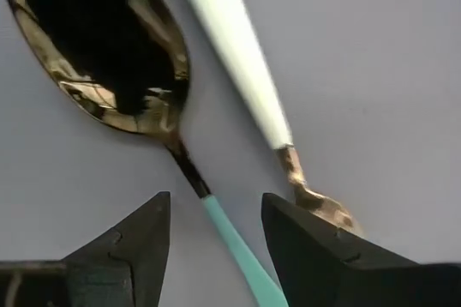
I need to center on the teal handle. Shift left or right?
right
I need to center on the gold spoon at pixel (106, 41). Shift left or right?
left
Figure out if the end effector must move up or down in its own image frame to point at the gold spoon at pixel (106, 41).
up
